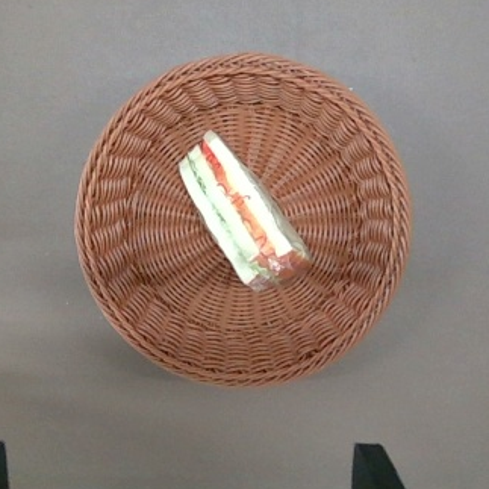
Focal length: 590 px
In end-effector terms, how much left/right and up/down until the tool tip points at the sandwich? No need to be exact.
right: 26 millimetres, up: 43 millimetres
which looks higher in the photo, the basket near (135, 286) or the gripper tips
the basket near (135, 286)
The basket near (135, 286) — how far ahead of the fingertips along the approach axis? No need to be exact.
398 millimetres
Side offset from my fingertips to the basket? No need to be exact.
left: 74 millimetres
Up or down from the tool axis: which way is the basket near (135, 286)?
down
